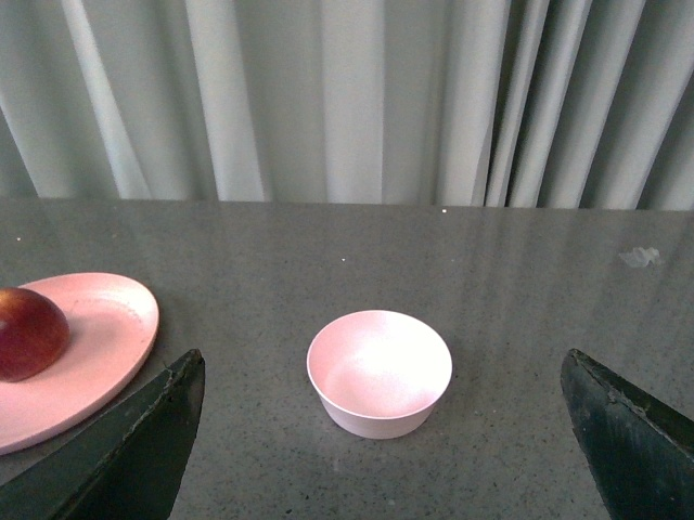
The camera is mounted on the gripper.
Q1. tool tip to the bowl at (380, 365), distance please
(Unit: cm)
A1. 32.8

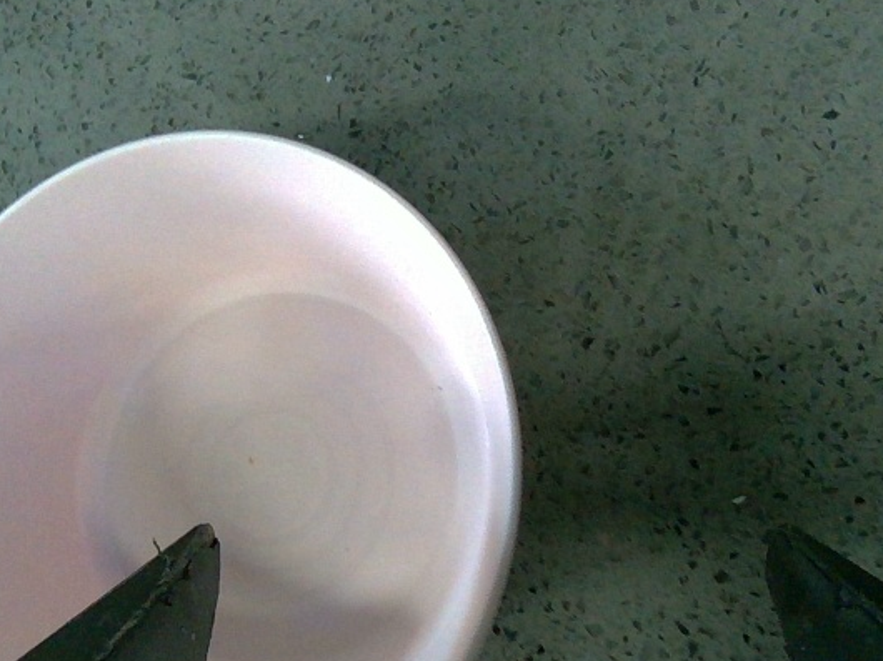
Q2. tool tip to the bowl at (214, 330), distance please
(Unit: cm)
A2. 9.1

